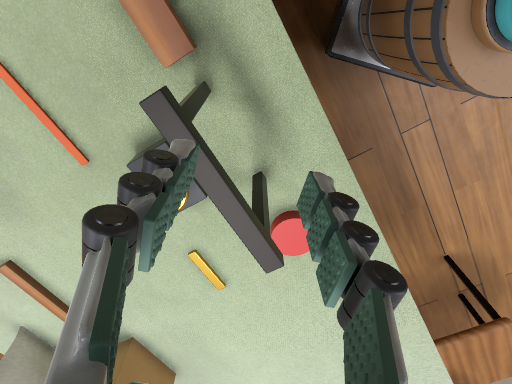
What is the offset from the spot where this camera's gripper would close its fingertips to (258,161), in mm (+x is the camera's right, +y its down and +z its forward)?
(8, -60, 466)

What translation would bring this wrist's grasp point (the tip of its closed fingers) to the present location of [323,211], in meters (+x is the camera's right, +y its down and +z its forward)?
(0.032, 0.009, -0.018)

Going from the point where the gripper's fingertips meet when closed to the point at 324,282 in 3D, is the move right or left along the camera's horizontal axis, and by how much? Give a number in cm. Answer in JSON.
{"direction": "right", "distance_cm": 2.8}

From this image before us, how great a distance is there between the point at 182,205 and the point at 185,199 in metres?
0.014

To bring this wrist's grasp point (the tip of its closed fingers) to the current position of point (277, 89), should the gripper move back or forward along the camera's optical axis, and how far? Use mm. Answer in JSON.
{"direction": "forward", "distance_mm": 400}

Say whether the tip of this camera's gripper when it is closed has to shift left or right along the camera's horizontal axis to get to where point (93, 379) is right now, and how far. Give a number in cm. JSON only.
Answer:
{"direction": "left", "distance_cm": 2.8}

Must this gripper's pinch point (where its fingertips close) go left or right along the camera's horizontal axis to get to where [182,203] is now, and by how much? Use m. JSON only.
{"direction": "left", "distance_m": 0.127}

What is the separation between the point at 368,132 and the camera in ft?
4.804

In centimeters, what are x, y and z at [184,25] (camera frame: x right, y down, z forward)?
(-11.6, -27.0, 50.2)

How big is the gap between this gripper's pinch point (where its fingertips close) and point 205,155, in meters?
0.219

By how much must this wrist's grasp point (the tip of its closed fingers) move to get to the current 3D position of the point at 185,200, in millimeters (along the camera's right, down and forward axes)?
(-121, 15, 393)

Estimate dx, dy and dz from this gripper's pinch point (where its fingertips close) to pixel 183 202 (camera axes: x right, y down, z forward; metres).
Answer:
(-0.125, 0.019, 0.394)

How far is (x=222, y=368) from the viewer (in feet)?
3.070

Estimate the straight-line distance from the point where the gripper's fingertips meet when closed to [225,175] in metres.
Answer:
0.239

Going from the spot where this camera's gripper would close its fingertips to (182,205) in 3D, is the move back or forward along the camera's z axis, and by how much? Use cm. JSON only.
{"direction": "forward", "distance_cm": 39.7}

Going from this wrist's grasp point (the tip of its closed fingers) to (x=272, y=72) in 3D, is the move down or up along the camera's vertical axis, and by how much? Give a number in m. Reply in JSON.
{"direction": "up", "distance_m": 0.207}

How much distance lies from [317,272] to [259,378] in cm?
100.0

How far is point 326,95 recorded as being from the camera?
1.382 metres

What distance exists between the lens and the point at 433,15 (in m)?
0.625

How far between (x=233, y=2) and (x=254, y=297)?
648mm
